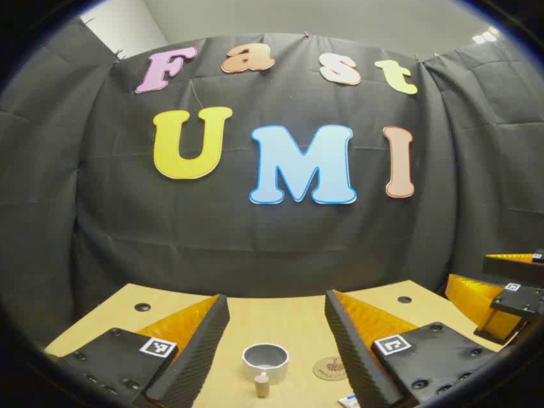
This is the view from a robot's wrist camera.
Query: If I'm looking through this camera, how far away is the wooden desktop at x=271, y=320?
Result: 49.2 cm
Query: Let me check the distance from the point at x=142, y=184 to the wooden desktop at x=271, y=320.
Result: 62.4 cm
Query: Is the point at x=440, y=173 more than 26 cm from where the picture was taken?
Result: yes
